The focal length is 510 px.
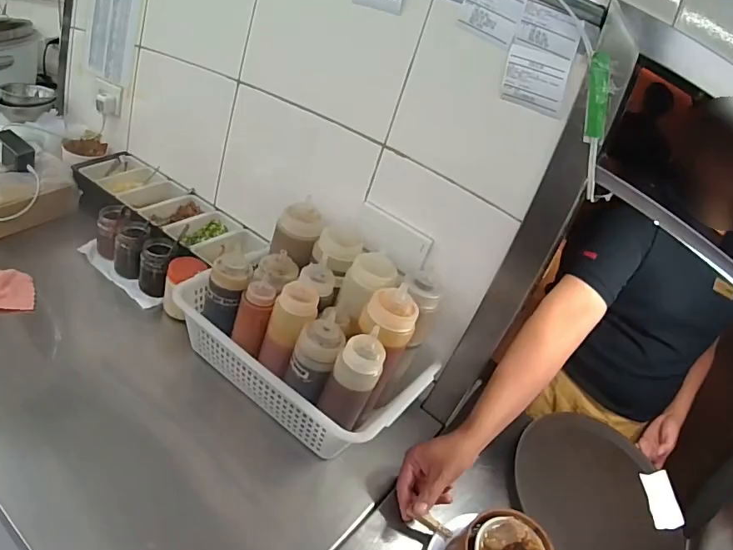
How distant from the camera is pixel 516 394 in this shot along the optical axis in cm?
69.5

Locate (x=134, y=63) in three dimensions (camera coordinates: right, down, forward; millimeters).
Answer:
(-481, -481, 974)

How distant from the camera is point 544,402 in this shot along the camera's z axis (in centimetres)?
99.3

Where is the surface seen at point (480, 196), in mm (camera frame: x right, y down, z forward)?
(156, -108, 683)

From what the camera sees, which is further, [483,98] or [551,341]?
[551,341]

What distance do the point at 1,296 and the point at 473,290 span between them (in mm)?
742

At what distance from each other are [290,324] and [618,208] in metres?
0.556

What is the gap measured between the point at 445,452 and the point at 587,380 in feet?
1.481

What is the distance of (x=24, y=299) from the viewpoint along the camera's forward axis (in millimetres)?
699

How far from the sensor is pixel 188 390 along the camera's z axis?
0.760 m

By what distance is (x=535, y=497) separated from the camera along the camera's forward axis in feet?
2.542

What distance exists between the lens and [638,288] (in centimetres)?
82.2

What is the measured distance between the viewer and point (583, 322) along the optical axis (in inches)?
31.06

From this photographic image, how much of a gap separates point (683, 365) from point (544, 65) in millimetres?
701

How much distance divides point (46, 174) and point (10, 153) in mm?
108

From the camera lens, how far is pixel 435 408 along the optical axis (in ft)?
2.640

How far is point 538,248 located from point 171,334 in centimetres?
57.8

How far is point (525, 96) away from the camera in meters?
0.606

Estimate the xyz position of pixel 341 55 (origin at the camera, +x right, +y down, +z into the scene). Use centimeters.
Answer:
(-2.7, -33.4, 73.0)
